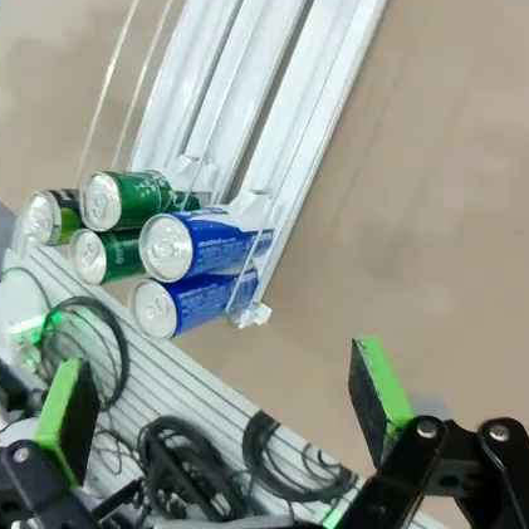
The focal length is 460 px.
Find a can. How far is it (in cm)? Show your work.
Location: (182, 245)
Edges: (194, 212), (203, 273)
Span in pixels = sqrt((203 - 194)^2 + (273 - 212)^2) = 62 px
Physical span: about 4.7 cm
Depth = focal length * physical span / span in pixels = 460 * 4.7 / 62 = 34.9 cm
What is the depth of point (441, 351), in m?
0.376
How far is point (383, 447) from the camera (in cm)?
10.0
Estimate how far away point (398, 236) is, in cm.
38.8
